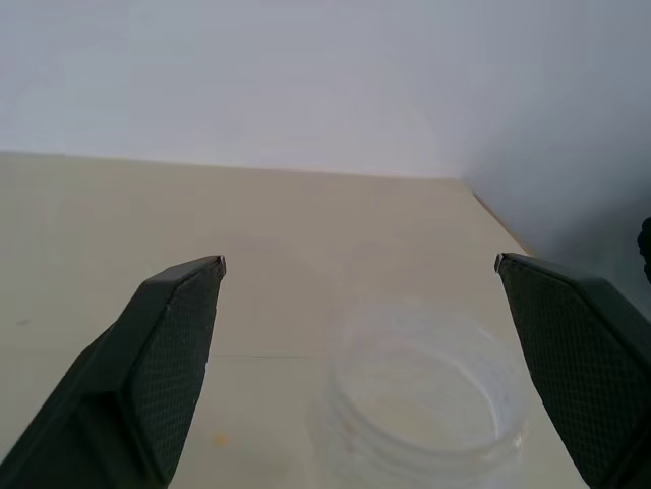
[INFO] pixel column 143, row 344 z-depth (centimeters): 6.1
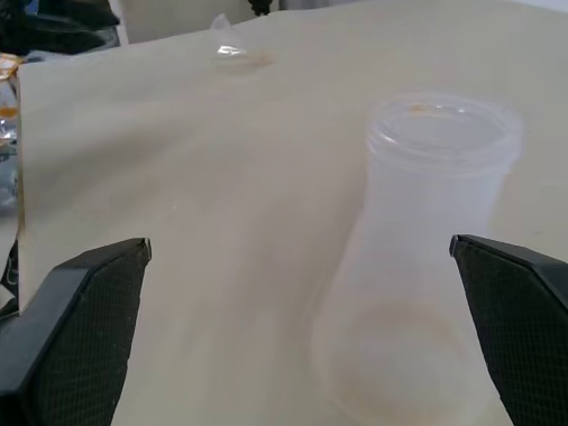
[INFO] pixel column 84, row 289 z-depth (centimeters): 6.8
